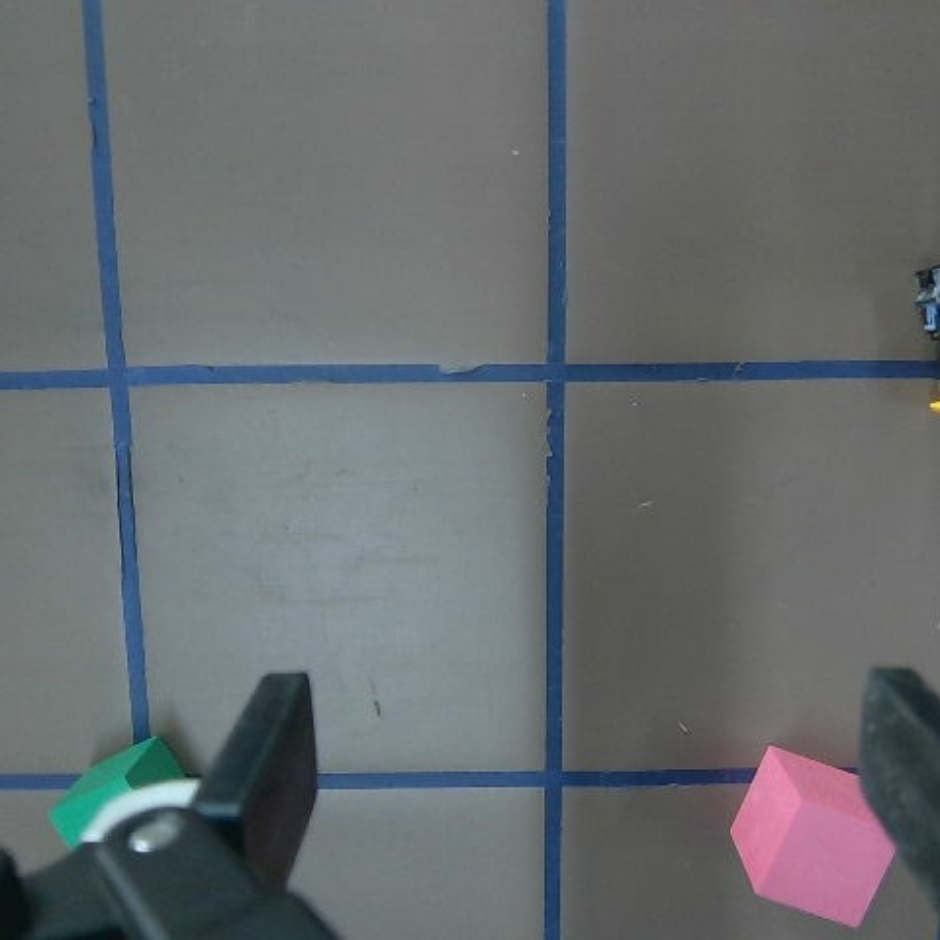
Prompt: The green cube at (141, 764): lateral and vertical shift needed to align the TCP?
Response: About 226mm to the left and 191mm down.

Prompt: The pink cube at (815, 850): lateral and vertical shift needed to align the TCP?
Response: About 134mm to the right and 220mm down.

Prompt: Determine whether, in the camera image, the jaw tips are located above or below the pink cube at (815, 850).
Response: In the camera image, the jaw tips are above the pink cube at (815, 850).

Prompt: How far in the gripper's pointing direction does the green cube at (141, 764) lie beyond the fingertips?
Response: About 303mm, forward only.

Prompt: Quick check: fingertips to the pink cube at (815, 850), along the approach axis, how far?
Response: Looks like 277mm.

